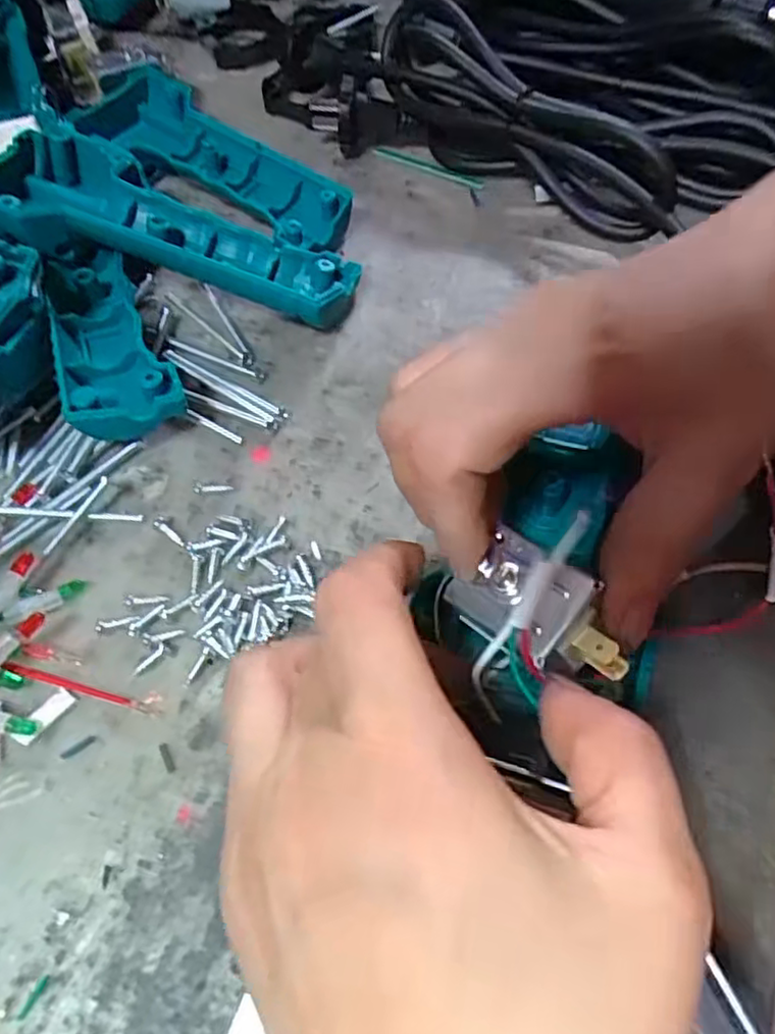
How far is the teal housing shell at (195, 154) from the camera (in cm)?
35.0
